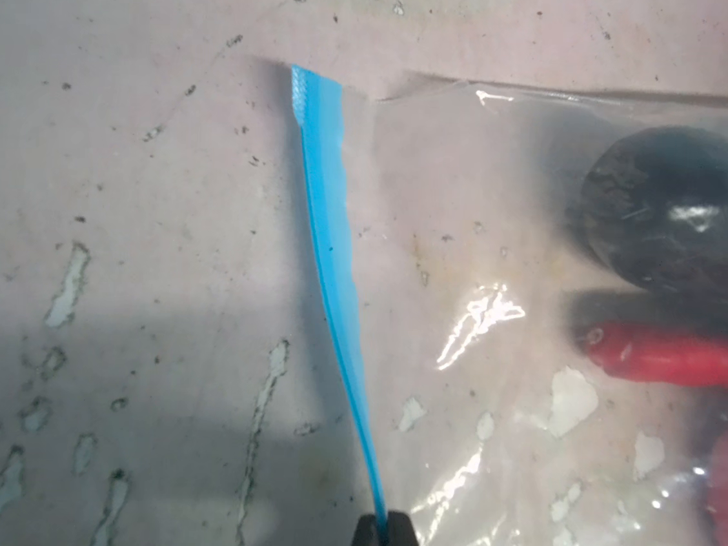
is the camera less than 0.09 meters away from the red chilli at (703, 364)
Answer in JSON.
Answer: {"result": false}
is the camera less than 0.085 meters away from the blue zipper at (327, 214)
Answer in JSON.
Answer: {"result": false}
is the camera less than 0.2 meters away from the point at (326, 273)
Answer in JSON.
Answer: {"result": true}
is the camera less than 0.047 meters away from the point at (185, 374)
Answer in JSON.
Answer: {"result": false}
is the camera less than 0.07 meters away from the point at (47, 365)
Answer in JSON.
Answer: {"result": false}
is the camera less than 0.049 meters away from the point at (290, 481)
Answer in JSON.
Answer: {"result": false}
